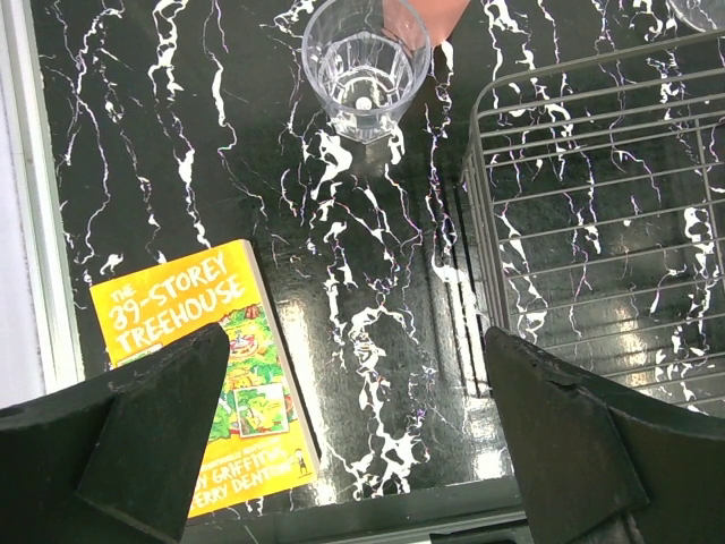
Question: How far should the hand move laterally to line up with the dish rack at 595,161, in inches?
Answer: right by 7.8 in

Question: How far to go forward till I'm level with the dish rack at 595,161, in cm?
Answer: 23.7 cm

